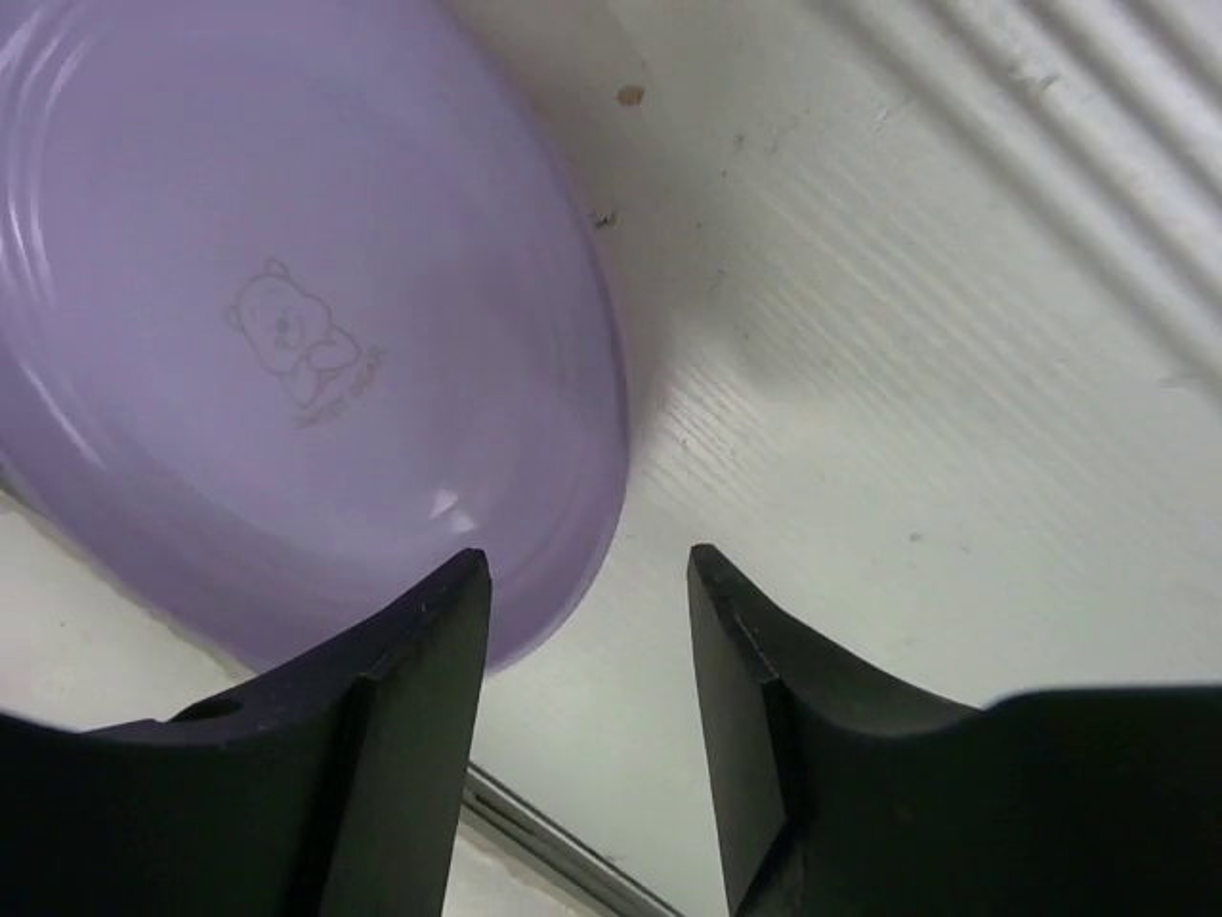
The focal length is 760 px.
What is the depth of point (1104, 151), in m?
0.138
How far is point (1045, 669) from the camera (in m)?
0.196
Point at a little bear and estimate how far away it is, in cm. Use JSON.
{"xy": [298, 344], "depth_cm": 19.2}
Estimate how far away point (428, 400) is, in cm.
19.1
